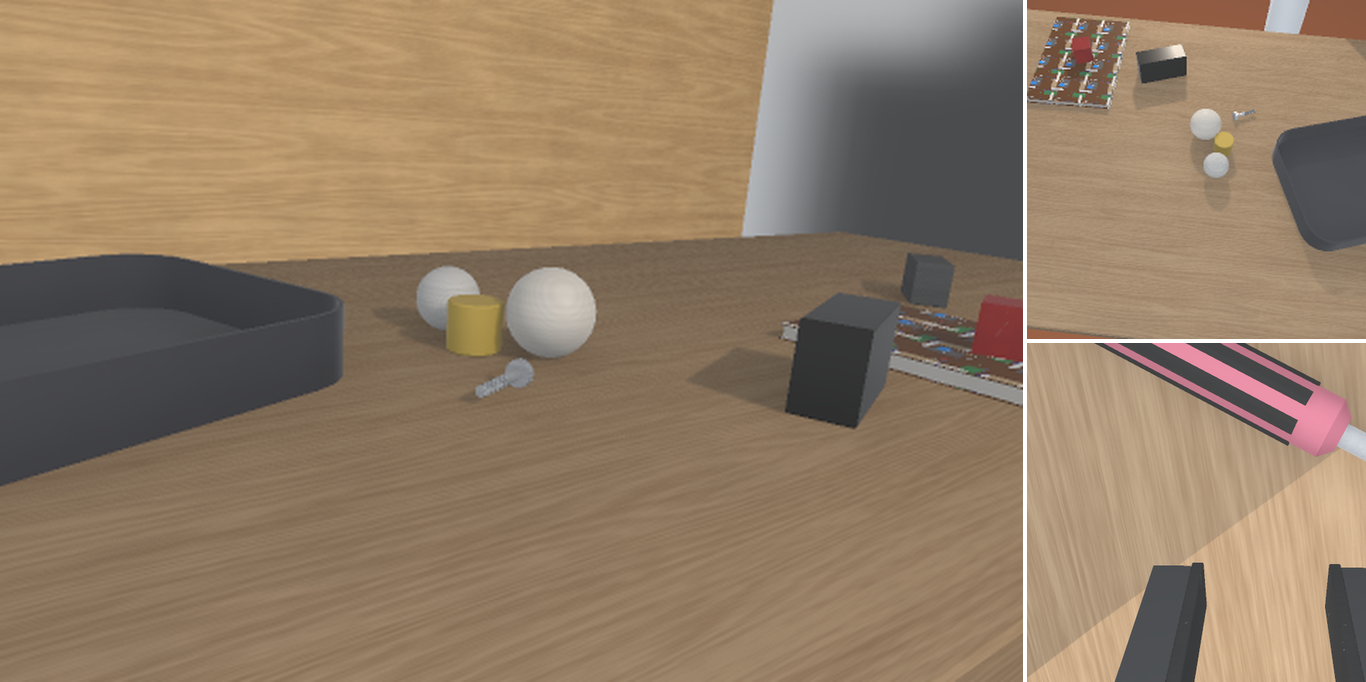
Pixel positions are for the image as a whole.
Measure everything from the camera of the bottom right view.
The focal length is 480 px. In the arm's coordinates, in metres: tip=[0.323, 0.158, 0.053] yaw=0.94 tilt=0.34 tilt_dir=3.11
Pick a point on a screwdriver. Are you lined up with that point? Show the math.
Screwdriver: at (1312, 421)
Going straight down, the gripper lands at: (1287, 540)
Offset right in the picture ≈ 0.007 m
Offset up in the picture ≈ 0.033 m
Picture right, in the arm's axes = (cos(yaw), sin(yaw)) = (cos(0.94), sin(0.94)) = (0.590, 0.808)
Picture up, in the arm's axes = (-sin(yaw), cos(yaw)) = (-0.808, 0.590)
Move = offset right × picture right + offset up × picture up = 0.007 × (0.590, 0.808) + 0.033 × (-0.808, 0.590) = (-0.023, 0.025) m
New position = tip + move = (0.323, 0.158) + (-0.023, 0.025) = (0.300, 0.183) m
Distance to move = √((-0.023)² + 0.025²) = 0.034 m
Lined up (within 0.02 m)? 0.034 ≥ 0.02, so no
